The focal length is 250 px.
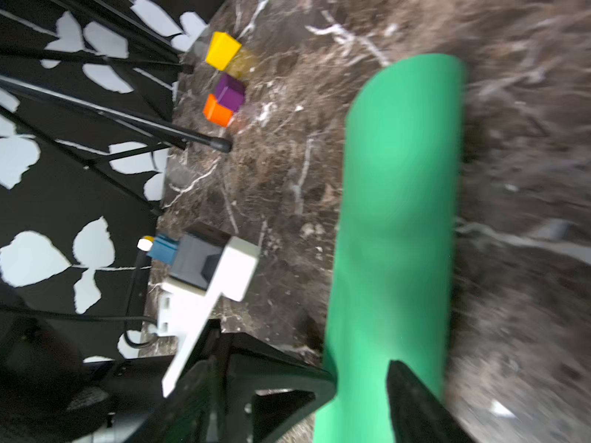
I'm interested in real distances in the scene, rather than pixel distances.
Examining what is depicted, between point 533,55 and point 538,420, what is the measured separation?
16.4 cm

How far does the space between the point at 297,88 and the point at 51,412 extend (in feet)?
0.94

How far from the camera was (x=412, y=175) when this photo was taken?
0.465 ft

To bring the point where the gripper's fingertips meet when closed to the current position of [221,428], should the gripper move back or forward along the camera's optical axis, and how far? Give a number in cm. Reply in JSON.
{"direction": "forward", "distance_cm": 4.4}

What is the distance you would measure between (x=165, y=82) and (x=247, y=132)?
1.467 ft

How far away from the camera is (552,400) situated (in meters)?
0.11

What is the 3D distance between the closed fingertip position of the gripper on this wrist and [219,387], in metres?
0.08

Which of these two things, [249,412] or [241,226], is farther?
[241,226]

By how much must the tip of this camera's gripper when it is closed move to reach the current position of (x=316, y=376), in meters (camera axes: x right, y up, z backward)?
(0.013, -0.048, -0.076)

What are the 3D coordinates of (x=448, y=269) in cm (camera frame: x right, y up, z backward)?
(8.6, -2.5, -13.8)

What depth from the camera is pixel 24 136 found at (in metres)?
0.47

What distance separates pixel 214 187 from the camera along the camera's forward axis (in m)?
0.38

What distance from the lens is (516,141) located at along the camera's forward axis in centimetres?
12.9

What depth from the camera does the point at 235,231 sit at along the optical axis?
1.041 ft

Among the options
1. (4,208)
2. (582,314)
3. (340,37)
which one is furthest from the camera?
(4,208)

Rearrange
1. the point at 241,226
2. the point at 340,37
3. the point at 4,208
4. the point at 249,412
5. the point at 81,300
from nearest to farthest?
the point at 249,412, the point at 340,37, the point at 241,226, the point at 4,208, the point at 81,300

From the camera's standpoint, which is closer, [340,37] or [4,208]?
[340,37]

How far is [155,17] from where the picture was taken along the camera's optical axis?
533 mm

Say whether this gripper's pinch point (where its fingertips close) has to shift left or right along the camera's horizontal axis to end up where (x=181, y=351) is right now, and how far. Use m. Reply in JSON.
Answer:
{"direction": "left", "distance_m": 0.067}

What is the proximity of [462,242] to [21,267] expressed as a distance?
0.69 metres

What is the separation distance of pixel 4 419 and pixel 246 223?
0.23 meters

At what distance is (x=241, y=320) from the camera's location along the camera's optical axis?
282 millimetres

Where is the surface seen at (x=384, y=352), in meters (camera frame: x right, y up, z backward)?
(0.054, -0.075, -0.150)

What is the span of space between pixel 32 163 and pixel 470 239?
0.69 meters

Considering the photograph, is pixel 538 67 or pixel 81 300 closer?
pixel 538 67

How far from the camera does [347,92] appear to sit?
0.21m

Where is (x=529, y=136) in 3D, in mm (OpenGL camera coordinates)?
(118, 40, -125)
